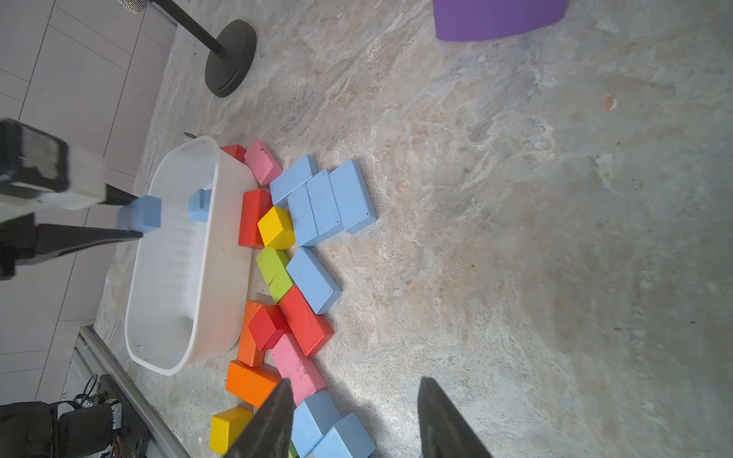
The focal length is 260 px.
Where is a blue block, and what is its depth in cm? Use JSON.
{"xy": [311, 277], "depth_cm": 25.2}
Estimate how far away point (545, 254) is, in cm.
16.9
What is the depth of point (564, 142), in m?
0.17
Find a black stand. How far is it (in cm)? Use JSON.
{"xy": [233, 46], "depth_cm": 40.5}
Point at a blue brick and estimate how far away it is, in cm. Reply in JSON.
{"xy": [304, 169], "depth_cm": 28.3}
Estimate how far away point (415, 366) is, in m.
0.20
